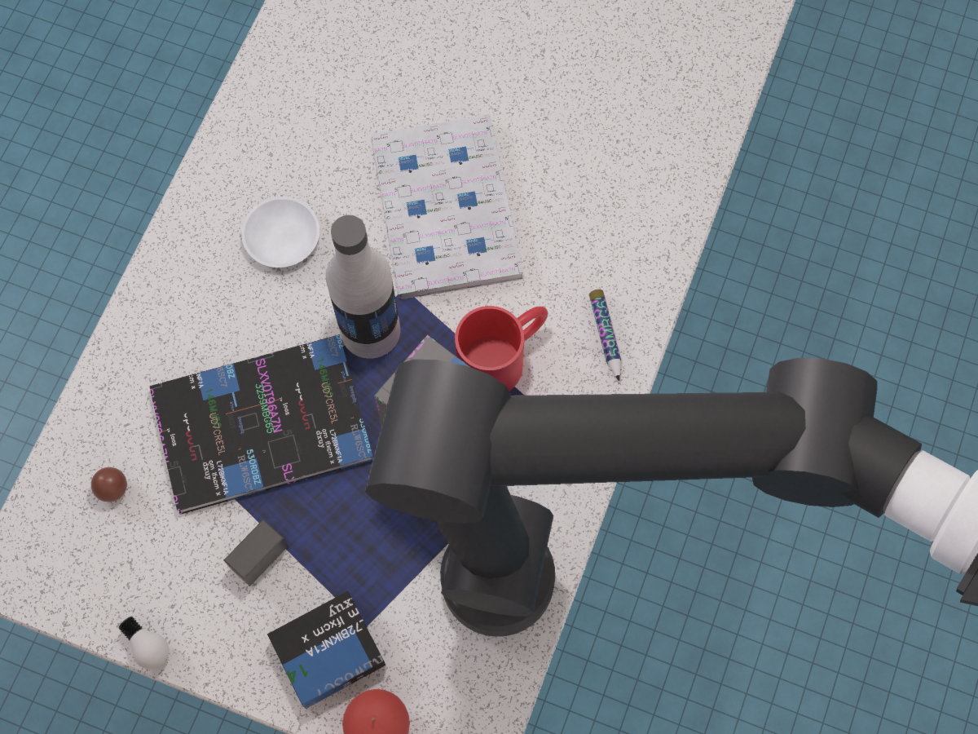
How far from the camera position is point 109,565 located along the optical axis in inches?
53.74

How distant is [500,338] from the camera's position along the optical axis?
4.718 ft

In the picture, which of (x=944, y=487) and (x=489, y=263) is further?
(x=489, y=263)

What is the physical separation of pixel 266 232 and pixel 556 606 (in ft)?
1.587

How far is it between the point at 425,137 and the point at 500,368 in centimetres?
29.7

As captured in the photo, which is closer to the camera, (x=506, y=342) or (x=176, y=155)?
(x=506, y=342)

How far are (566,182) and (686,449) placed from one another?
562 millimetres

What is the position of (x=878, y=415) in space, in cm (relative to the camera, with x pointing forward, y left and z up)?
(219.7, -59.6, -7.4)

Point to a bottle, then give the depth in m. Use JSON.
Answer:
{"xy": [362, 291], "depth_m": 1.293}

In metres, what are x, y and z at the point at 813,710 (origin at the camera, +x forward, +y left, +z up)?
(2.046, -0.462, -0.489)

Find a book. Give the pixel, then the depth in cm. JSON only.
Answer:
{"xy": [260, 424], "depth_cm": 139.8}

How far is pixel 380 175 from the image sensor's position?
4.886ft

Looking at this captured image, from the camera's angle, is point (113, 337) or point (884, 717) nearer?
point (113, 337)

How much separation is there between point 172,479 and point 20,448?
0.905 metres

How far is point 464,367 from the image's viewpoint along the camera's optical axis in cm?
95.0

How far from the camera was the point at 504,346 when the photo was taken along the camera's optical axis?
4.709 ft

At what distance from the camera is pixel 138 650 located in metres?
1.307

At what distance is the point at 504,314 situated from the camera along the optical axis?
137.4 centimetres

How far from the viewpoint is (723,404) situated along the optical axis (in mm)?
1024
